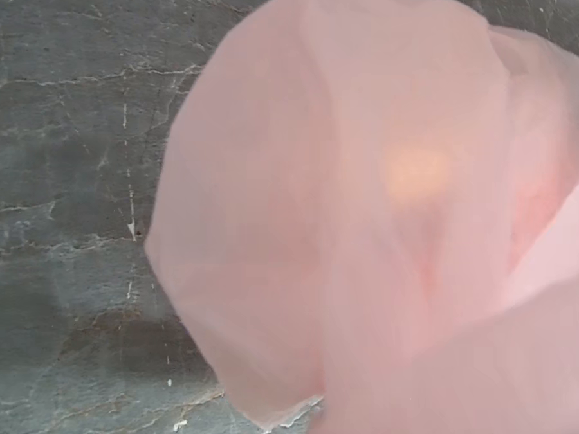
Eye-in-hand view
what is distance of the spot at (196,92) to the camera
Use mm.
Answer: around 174 millimetres
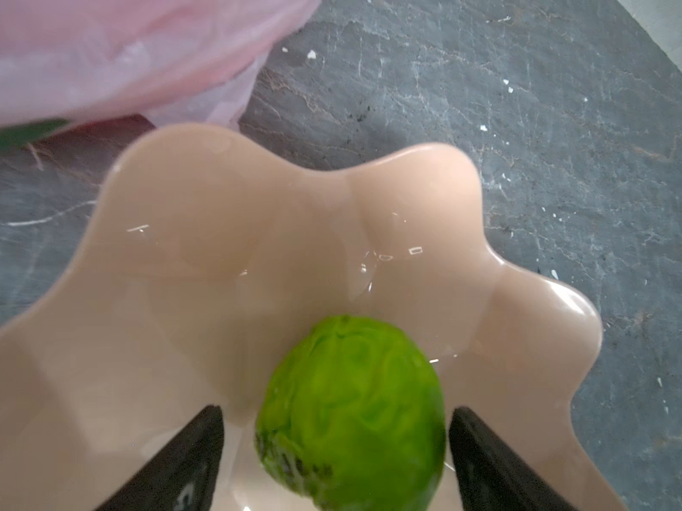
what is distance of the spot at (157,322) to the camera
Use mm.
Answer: around 98 millimetres
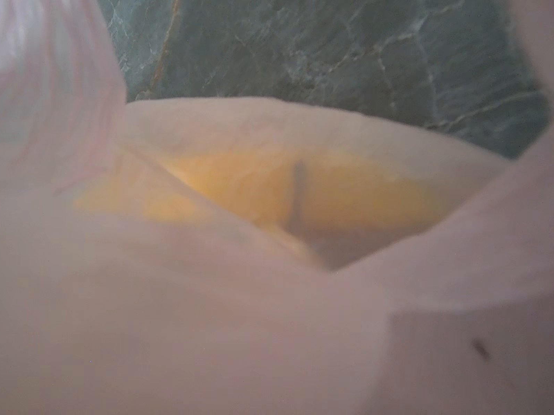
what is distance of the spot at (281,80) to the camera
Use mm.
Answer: around 107 millimetres
